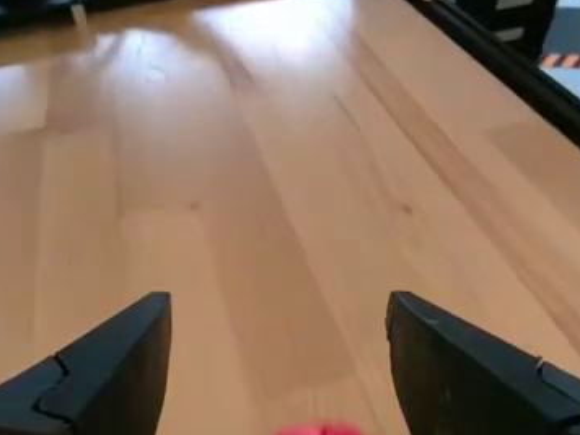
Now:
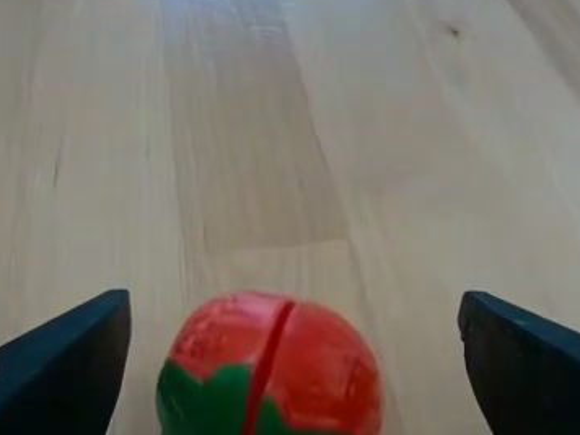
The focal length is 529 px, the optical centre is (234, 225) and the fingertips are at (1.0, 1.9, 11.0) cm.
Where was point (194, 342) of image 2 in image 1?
out of view
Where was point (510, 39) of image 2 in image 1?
[448, 210]
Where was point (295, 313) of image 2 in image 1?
[331, 431]
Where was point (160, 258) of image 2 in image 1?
[236, 405]
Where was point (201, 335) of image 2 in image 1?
out of view
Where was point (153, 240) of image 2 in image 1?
[230, 393]
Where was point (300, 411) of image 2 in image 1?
out of view
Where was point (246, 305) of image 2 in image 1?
[300, 431]
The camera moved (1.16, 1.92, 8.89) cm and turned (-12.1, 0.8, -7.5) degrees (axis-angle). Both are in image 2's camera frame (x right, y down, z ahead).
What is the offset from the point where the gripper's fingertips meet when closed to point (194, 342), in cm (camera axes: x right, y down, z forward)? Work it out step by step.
Same point in image 1: out of view, so can't triangulate
Depth by eye: about 9.7 cm
Right of the camera = (x - centre x) * depth / focal length = (194 - 234) * 9.7 / 529 = -0.7 cm
Down from the camera = (y - centre y) * depth / focal length = (342 - 225) * 9.7 / 529 = 2.1 cm
From the fingertips = (right, down, depth) - fingertips = (-0.7, 2.1, 9.7) - (1.0, 1.9, 11.0) = (-1.7, 0.2, -1.3) cm
Is that point where the fingertips would close? yes
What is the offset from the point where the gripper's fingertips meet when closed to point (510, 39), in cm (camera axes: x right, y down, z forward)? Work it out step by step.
Same point in image 1: (448, 210)
Lens distortion: small
With the camera's turn undone = (448, 210) rotated by (12.1, -0.8, 7.5) degrees = (452, 125)
Shift in y = 125 - 39 = 86 px
Pixels from centre = 125 - 225 = -100 px
Depth = (focal length * move down - pixels from centre * move ahead) / shift = (529 * 1.92 - (-100) * 8.89) / 86 = (1015.68 - (-889)) / 86 = 1904.68 / 86 = 22.1 cm
Right of the camera = (x - centre x) * depth / focal length = (510 - 234) * 22.1 / 529 = 11.5 cm
Down from the camera = (y - centre y) * depth / focal length = (39 - 225) * 22.1 / 529 = -7.8 cm
From the fingertips = (right, down, depth) - fingertips = (11.5, -7.8, 22.1) - (1.0, 1.9, 11.0) = (10.5, -9.7, 11.1) cm
Is that point where the fingertips would close? no
